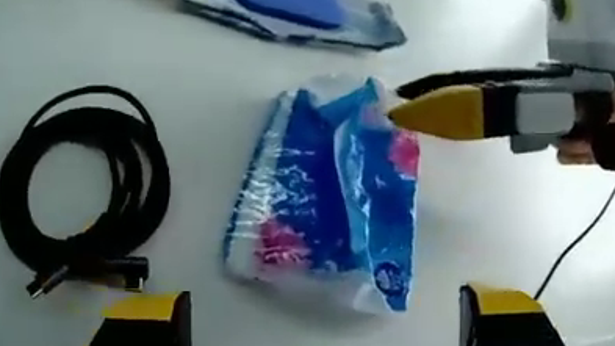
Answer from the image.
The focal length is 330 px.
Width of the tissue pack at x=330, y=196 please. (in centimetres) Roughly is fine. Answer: 11
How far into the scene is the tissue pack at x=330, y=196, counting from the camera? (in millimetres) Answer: 176
